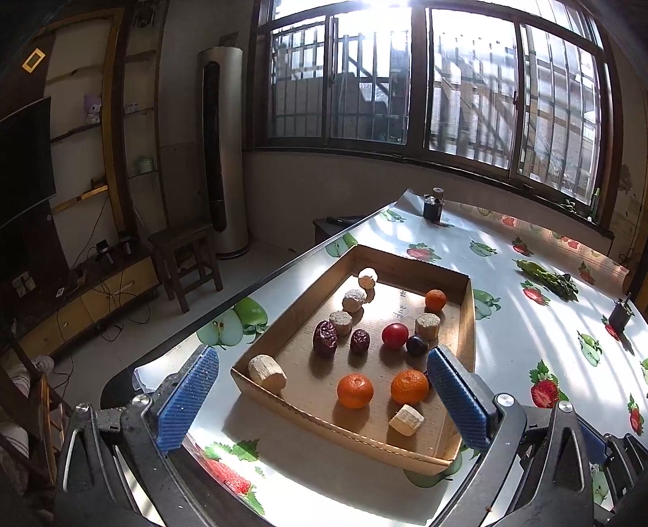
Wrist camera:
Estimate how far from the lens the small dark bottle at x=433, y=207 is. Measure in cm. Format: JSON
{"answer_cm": 64.7}
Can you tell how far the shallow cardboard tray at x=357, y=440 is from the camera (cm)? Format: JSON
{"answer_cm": 14.7}
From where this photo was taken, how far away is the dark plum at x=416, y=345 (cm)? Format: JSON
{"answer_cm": 25.1}
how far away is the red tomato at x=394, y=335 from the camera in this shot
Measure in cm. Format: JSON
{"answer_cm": 25.9}
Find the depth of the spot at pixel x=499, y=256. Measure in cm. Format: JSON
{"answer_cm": 49.7}
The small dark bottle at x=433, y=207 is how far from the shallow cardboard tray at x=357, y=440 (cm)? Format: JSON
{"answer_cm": 65.6}
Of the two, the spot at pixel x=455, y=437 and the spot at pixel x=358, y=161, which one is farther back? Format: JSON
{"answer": "spot at pixel x=358, y=161"}
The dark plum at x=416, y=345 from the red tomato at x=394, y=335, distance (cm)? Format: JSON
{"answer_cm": 2.7}
